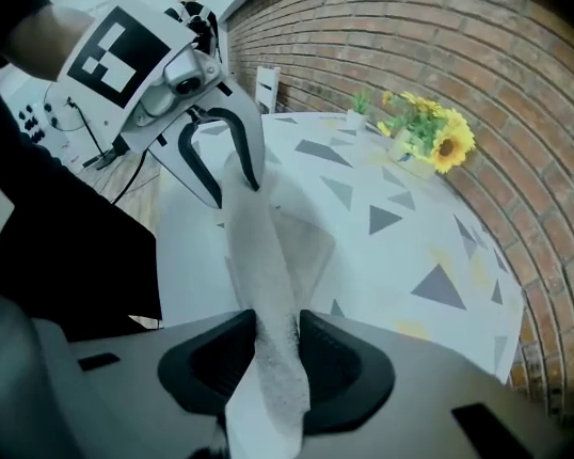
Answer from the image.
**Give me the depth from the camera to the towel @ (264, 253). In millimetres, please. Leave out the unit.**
133

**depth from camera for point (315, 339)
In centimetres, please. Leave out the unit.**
7.4

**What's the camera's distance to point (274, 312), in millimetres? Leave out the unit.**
106

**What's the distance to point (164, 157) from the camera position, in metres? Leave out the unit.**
0.119

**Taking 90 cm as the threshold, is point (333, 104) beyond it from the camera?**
nope

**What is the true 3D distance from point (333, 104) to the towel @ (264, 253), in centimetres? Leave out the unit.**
71.3

